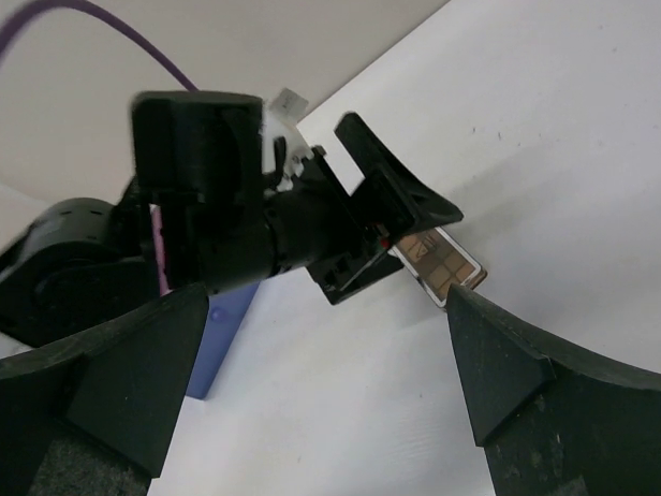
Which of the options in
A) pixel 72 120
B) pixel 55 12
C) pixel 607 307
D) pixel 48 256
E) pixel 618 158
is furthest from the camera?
pixel 72 120

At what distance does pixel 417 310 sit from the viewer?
0.391 m

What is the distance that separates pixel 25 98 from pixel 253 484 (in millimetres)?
769

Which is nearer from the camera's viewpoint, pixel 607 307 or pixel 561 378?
pixel 561 378

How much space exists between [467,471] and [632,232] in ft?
0.678

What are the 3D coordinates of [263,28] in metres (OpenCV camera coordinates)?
(-0.108, -0.354, 0.671)

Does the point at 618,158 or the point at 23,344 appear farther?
the point at 618,158

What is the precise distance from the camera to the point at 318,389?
43.5 cm

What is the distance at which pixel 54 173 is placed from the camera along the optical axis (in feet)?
2.952

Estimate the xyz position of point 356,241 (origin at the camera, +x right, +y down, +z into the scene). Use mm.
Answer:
(19, -5, 296)

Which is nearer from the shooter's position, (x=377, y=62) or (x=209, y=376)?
(x=209, y=376)

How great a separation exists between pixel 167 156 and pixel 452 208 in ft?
0.698

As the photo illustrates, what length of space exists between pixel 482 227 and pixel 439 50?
324 millimetres

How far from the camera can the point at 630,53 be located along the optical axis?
363 mm

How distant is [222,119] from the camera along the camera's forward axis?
21.0 centimetres

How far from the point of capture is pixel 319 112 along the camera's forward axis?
76.2 centimetres

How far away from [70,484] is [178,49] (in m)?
0.750

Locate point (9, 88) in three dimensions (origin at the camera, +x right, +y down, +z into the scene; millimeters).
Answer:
(-566, -281, 744)

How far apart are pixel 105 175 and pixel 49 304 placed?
31.87 inches

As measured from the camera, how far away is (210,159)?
21.5 centimetres

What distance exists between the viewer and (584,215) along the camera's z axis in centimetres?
32.2

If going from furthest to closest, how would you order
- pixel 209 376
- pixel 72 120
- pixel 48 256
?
pixel 72 120 → pixel 209 376 → pixel 48 256

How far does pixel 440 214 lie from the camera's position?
0.312m
